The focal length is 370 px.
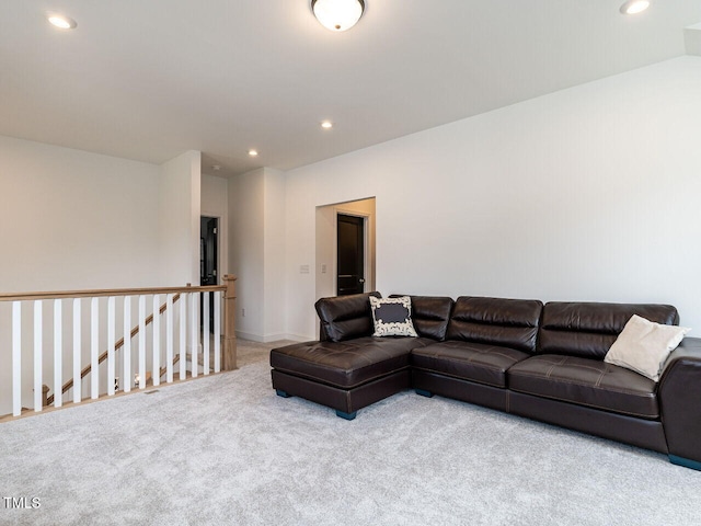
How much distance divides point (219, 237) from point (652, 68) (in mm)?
5855

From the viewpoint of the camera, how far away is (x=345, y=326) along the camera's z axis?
362 cm

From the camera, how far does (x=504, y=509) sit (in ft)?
5.68

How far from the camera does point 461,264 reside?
4.03m

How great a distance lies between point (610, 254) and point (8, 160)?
259 inches

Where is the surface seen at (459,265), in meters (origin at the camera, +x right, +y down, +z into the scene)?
(1.18, 0.03, 4.05)

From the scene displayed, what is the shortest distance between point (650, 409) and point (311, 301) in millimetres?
4185

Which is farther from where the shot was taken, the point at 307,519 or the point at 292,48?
the point at 292,48

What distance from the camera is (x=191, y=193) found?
5031mm

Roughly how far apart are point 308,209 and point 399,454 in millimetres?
4065

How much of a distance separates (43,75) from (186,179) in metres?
2.13

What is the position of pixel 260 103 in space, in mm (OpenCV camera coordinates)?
(-867, -1529, 3584)

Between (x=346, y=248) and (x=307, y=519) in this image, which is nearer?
(x=307, y=519)

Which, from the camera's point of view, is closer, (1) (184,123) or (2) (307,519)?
(2) (307,519)

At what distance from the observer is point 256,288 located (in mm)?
5832

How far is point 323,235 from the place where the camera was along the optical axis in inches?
223

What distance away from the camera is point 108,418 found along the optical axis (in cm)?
281

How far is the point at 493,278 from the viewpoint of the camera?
380cm

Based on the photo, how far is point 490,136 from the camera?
3.84 m

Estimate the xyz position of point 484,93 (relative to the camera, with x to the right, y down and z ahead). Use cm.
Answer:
(123, -156, 343)

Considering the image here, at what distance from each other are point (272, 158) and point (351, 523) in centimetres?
468

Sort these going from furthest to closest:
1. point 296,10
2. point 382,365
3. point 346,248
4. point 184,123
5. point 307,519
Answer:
point 346,248
point 184,123
point 382,365
point 296,10
point 307,519

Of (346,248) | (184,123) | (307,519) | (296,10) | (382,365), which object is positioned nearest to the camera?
(307,519)
